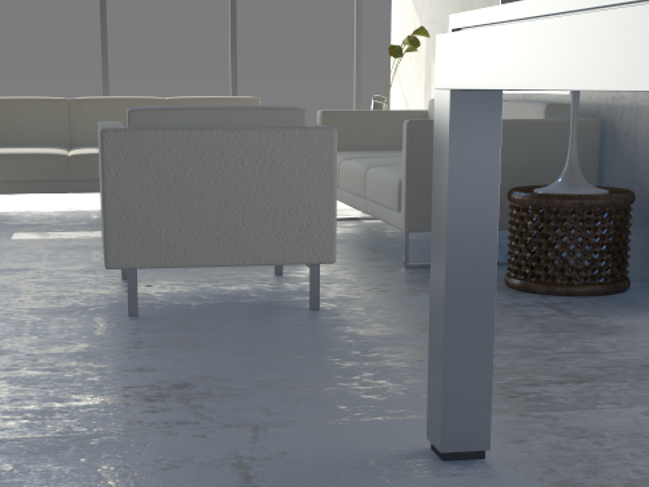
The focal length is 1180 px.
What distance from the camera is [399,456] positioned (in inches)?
92.0

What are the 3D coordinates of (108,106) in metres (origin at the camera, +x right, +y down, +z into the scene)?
(-1.27, -0.80, 6.98)

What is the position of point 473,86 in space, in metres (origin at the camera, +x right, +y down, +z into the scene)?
(0.26, -0.27, 2.07)

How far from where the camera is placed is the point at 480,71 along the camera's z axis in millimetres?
2039

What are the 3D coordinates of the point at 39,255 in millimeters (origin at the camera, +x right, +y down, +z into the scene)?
(-1244, 53, 5136)

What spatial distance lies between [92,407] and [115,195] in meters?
1.14

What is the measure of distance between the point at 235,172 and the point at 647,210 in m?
1.66

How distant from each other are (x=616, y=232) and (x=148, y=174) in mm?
1654

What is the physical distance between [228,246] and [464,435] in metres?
1.63

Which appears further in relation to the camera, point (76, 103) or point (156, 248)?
point (76, 103)

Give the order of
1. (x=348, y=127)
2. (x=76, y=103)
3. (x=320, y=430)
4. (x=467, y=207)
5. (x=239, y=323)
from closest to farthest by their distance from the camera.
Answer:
(x=467, y=207) → (x=320, y=430) → (x=239, y=323) → (x=348, y=127) → (x=76, y=103)

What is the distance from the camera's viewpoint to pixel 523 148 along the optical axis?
4.77 metres

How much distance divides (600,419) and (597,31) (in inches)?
49.6

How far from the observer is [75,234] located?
5.89 m

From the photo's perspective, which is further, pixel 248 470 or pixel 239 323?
pixel 239 323

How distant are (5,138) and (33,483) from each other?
5.02 m

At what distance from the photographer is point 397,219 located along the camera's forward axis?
4.82m

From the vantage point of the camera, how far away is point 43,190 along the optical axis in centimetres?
639

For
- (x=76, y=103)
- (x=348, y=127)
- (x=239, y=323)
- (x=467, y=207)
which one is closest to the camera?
(x=467, y=207)

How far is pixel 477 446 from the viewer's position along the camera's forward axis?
2.31 meters

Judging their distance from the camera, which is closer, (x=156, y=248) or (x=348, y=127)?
(x=156, y=248)

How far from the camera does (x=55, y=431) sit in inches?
98.2

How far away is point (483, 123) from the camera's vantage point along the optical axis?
87.8 inches
